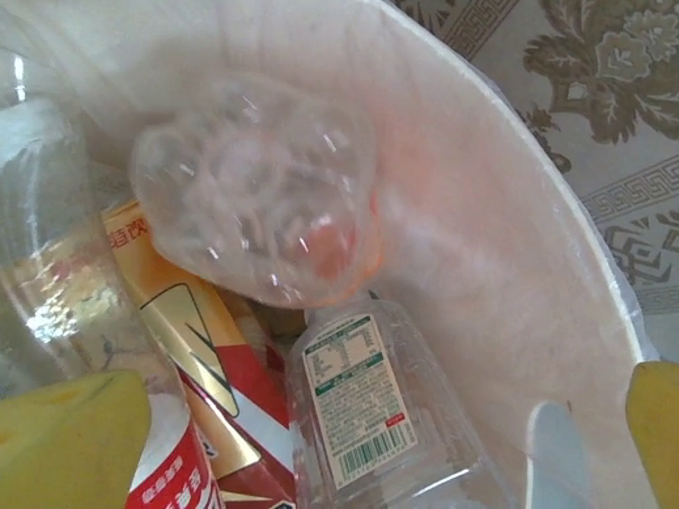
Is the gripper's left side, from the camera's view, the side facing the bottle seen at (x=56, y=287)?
yes

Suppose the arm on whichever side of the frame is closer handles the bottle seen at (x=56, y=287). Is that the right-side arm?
no

